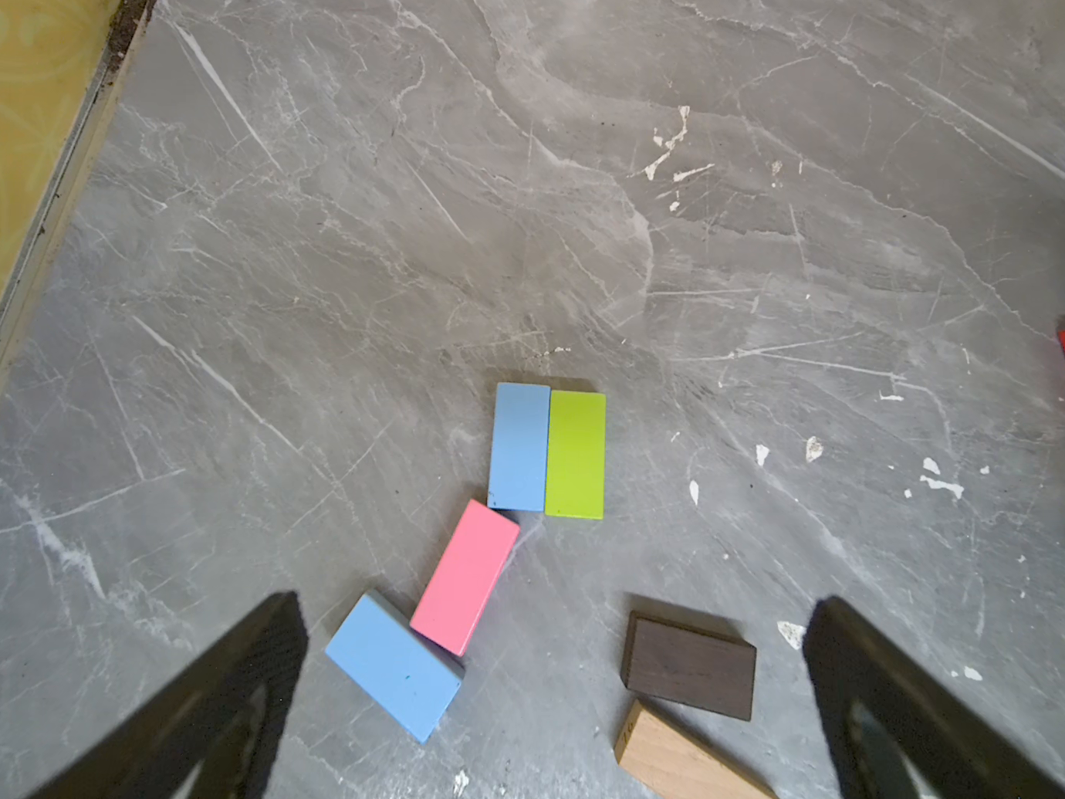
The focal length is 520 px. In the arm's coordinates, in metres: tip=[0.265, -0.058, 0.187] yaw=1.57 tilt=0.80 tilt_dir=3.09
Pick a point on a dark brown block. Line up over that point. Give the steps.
Dark brown block: pixel (682, 665)
Going straight down, the gripper lands at: (526, 556)
Gap right in the picture ≈ 0.073 m
Gap up in the picture ≈ -0.045 m
Picture right, in the arm's axes = (cos(yaw), sin(yaw)) = (cos(1.57), sin(1.57)) = (0.001, 1.000)
Picture up, in the arm's axes = (-sin(yaw), cos(yaw)) = (-1.000, 0.001)
Move = gap right × picture right + gap up × picture up = 0.073 × (0.001, 1.000) + (-0.045) × (-1.000, 0.001) = (0.045, 0.073) m
Goal = tip + move = (0.265, -0.058) + (0.045, 0.073) = (0.310, 0.015) m
Distance to move = √(0.045² + 0.073²) = 0.086 m
Lined up before the move (within 0.02 m)? 0.086 ≥ 0.02, so no
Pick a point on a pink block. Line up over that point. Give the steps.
Pink block: pixel (481, 543)
Going straight down, the gripper lands at: (526, 556)
Gap right in the picture ≈ -0.022 m
Gap up in the picture ≈ 0.006 m
Picture right, in the arm's axes = (cos(yaw), sin(yaw)) = (cos(1.57), sin(1.57)) = (0.001, 1.000)
Picture up, in the arm's axes = (-sin(yaw), cos(yaw)) = (-1.000, 0.001)
Move = gap right × picture right + gap up × picture up = -0.022 × (0.001, 1.000) + 0.006 × (-1.000, 0.001) = (-0.006, -0.022) m
Goal = tip + move = (0.265, -0.058) + (-0.006, -0.022) = (0.259, -0.080) m
Distance to move = √((-0.006)² + (-0.022)²) = 0.023 m
Lined up before the move (within 0.02 m)? 0.023 ≥ 0.02, so no
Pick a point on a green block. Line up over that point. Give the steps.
Green block: pixel (579, 411)
Going straight down, the gripper lands at: (526, 556)
Gap right in the picture ≈ 0.027 m
Gap up in the picture ≈ 0.067 m
Picture right, in the arm's axes = (cos(yaw), sin(yaw)) = (cos(1.57), sin(1.57)) = (0.001, 1.000)
Picture up, in the arm's axes = (-sin(yaw), cos(yaw)) = (-1.000, 0.001)
Move = gap right × picture right + gap up × picture up = 0.027 × (0.001, 1.000) + 0.067 × (-1.000, 0.001) = (-0.067, 0.027) m
Goal = tip + move = (0.265, -0.058) + (-0.067, 0.027) = (0.198, -0.031) m
Distance to move = √((-0.067)² + 0.027²) = 0.072 m
Lined up before the move (within 0.02 m)? 0.072 ≥ 0.02, so no
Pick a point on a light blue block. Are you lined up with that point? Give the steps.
Light blue block: pixel (394, 662)
Going straight down, the gripper lands at: (526, 556)
Gap right in the picture ≈ -0.061 m
Gap up in the picture ≈ -0.042 m
Picture right, in the arm's axes = (cos(yaw), sin(yaw)) = (cos(1.57), sin(1.57)) = (0.001, 1.000)
Picture up, in the arm's axes = (-sin(yaw), cos(yaw)) = (-1.000, 0.001)
Move = gap right × picture right + gap up × picture up = -0.061 × (0.001, 1.000) + (-0.042) × (-1.000, 0.001) = (0.042, -0.061) m
Goal = tip + move = (0.265, -0.058) + (0.042, -0.061) = (0.307, -0.119) m
Distance to move = √(0.042² + (-0.061)²) = 0.074 m
Lined up (within 0.02 m)? 0.074 ≥ 0.02, so no
